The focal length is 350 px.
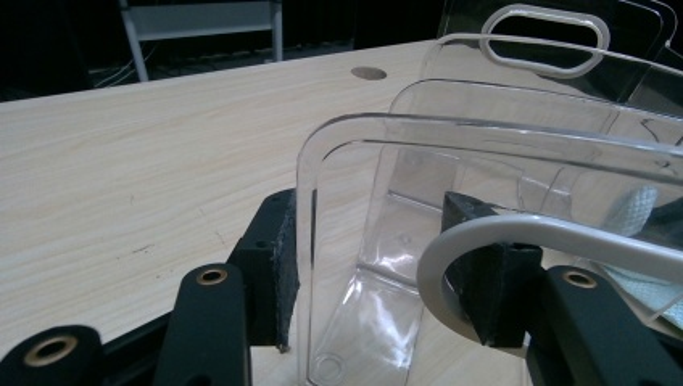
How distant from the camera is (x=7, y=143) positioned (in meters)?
0.287

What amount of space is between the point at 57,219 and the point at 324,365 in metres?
0.200

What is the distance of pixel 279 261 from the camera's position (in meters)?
0.076

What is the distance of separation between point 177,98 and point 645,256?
40.3 cm

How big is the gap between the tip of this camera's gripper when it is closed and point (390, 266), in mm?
115

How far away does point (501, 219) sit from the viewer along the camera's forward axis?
0.076 metres

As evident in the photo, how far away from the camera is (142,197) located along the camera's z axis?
0.829ft

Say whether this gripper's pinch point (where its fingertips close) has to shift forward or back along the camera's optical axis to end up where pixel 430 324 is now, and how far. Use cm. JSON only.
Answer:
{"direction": "forward", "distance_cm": 7.9}

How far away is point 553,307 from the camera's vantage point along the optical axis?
0.211 feet

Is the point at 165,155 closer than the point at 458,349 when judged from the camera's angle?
No

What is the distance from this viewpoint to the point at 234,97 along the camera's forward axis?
388 mm

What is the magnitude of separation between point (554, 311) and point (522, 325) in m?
0.016

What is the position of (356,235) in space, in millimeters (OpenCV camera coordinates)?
(10, 29, 241)

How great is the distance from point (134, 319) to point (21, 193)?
0.487 feet

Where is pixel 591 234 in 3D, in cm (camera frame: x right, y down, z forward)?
(5.3, 0.9, 7.3)

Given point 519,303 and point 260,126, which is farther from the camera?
point 260,126

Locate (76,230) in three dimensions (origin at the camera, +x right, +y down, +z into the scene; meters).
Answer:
(-0.171, 0.024, 0.223)

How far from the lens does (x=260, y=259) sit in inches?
2.85

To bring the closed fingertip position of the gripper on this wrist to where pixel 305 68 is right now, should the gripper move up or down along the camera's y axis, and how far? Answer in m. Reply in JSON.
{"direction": "up", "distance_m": 0.177}

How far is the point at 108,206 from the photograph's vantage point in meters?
0.242

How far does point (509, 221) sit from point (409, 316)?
13.5cm

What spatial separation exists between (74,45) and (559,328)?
164.4 cm

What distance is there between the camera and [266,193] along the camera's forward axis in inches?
10.49

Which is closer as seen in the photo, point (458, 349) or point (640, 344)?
point (640, 344)

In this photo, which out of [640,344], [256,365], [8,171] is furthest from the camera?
[8,171]

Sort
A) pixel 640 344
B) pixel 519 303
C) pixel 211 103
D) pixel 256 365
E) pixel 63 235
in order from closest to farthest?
pixel 640 344
pixel 519 303
pixel 256 365
pixel 63 235
pixel 211 103

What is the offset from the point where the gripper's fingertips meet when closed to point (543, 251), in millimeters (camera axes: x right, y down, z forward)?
(36, 6, -35)
